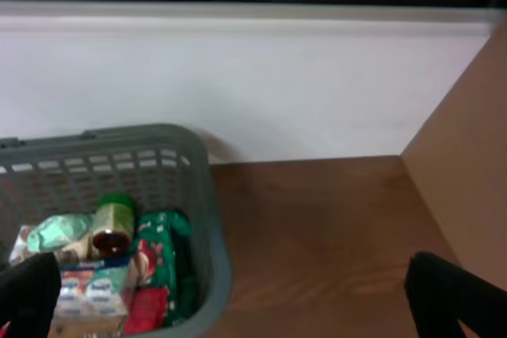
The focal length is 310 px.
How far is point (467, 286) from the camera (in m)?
0.070
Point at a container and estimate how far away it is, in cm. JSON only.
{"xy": [15, 181], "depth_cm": 47.3}
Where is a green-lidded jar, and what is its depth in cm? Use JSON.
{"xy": [115, 212], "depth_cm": 51.5}
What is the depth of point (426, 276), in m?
0.083
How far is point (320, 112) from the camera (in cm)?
68.9
